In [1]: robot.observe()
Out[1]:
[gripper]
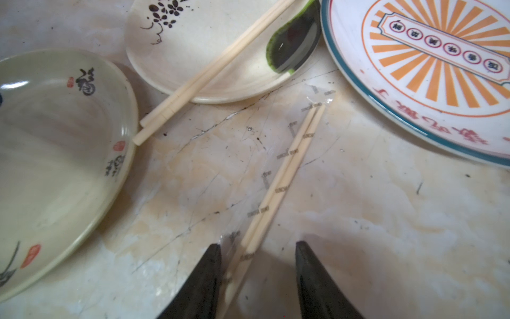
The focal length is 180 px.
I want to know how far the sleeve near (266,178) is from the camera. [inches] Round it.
Roughly 5 inches.
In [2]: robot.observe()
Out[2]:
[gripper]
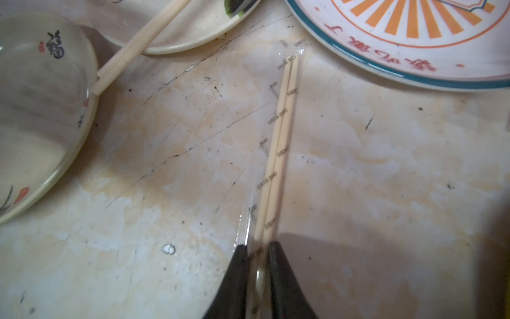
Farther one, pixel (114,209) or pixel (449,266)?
Farther: pixel (114,209)
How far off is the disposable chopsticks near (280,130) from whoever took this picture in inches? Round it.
Its depth is about 5 inches.
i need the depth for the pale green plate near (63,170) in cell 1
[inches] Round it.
5 inches, roughly.
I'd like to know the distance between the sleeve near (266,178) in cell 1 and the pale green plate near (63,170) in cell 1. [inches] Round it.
Around 5 inches, point to point.
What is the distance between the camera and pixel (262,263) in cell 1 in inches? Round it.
That's 4 inches.
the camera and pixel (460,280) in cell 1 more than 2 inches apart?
yep
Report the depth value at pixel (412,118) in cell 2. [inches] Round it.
4 inches, roughly.
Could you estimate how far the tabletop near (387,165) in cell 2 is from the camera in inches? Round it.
Approximately 4 inches.
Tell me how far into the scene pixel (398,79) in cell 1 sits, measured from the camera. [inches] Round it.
It's about 5 inches away.
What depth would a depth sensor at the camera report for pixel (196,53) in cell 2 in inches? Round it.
The camera is 5 inches from pixel (196,53) in cell 2.
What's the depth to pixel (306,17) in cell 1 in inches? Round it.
About 6 inches from the camera.
